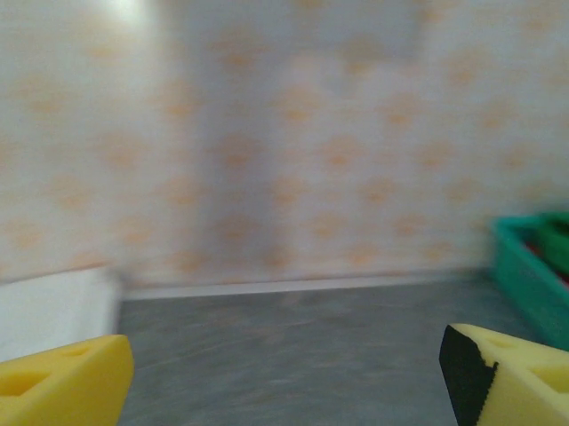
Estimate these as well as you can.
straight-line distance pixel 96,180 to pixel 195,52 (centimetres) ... 21
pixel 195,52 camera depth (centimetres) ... 38
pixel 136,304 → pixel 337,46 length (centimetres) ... 44
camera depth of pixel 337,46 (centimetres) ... 40
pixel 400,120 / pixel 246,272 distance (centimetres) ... 33
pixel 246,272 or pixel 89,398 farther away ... pixel 246,272
